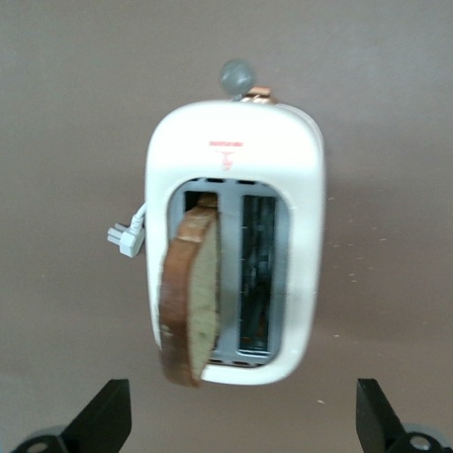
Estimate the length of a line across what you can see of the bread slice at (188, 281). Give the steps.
True size ≈ 11.2 cm
Edge pixels: (188, 210), (188, 385)
Apparent size = 385 − 210 = 175 px
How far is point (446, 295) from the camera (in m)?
0.444
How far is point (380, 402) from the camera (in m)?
0.129
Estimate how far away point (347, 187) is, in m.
0.418
